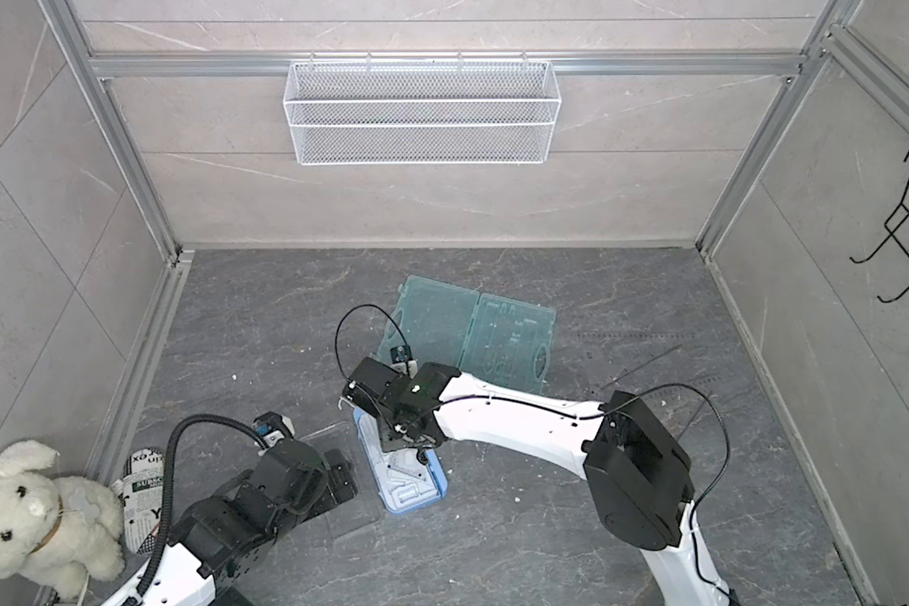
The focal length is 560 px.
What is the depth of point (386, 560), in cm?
82.7
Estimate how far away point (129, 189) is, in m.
1.110
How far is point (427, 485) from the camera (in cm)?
88.3
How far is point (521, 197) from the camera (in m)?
1.175
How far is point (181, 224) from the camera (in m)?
1.233
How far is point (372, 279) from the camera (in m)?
1.183
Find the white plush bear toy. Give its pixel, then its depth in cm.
(73, 533), 76.2 cm
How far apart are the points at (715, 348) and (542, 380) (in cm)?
35.2
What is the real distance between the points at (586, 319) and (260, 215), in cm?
71.2
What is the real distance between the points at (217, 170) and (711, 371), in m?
1.019
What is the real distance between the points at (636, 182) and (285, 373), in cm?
79.7
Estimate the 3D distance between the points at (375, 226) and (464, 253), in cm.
20.2
